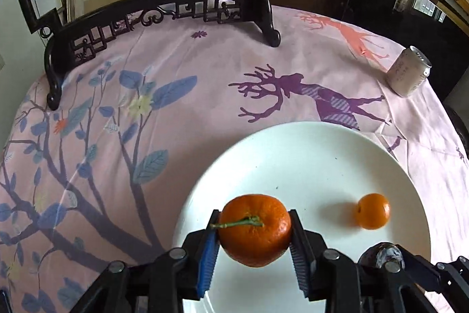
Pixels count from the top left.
Operator: A robot ignoring depth compares the image sizes of the large orange seen at [254, 227] and the drink can seen at [411, 68]. Would it underestimate or overestimate the true size of the drink can seen at [411, 68] relative to the large orange seen at [254, 227]?
Robot: underestimate
Operator: Moving the large orange seen at [254, 227] and the drink can seen at [411, 68] only sideways so that one eclipses the other as seen from the camera, which does the eclipsing, the drink can seen at [411, 68] or the large orange seen at [254, 227]?
Robot: the large orange
Operator: Would 'it's to the left of the drink can seen at [411, 68]' be a correct hint for locating the large orange seen at [254, 227] in this photo?
Robot: yes
Operator: Suppose a bug flipped the camera feed horizontally. Would the drink can seen at [411, 68] then show up to the right or left of the large orange seen at [254, 227]?
Robot: left
